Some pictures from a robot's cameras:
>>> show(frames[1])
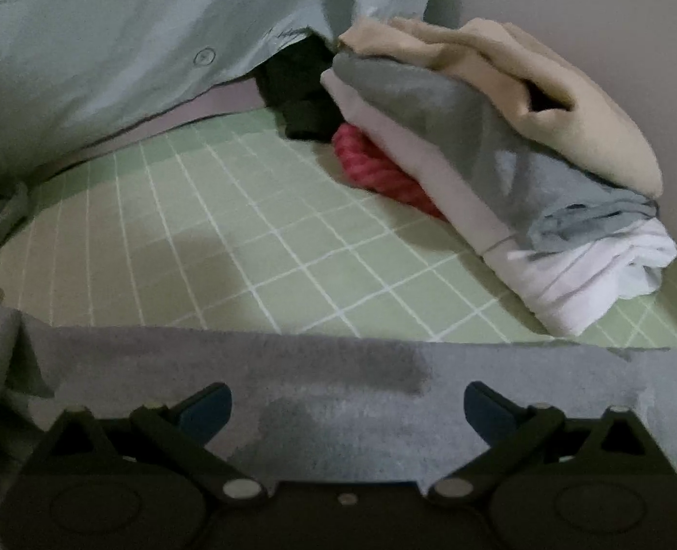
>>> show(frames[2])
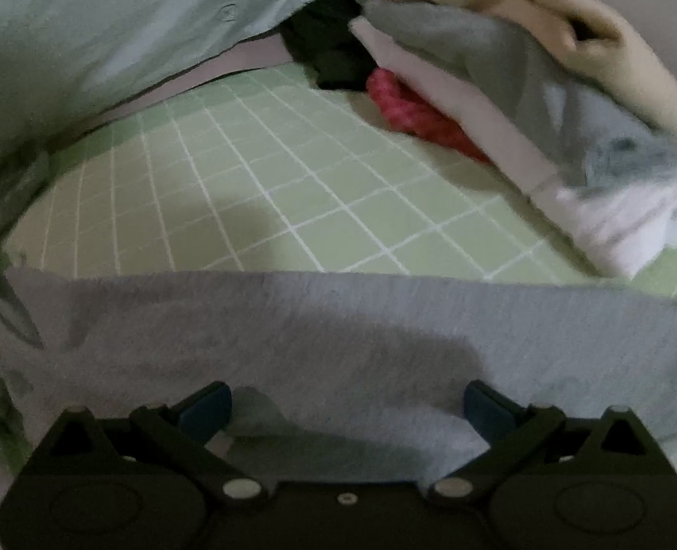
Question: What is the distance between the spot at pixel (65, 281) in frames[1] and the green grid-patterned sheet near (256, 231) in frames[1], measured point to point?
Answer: Roughly 16.6 cm

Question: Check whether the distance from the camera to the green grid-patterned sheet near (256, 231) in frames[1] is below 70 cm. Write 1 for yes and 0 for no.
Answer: 1

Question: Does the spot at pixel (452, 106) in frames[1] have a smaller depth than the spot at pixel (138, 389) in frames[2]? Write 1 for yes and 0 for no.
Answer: 0

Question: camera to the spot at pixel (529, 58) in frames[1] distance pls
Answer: Roughly 14.5 cm

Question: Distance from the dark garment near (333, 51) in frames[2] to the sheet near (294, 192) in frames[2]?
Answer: Roughly 22.3 cm

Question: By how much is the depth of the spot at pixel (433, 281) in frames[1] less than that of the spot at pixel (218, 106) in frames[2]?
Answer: 12.4 cm

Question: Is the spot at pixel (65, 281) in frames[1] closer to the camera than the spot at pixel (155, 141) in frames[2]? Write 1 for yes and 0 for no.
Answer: 1

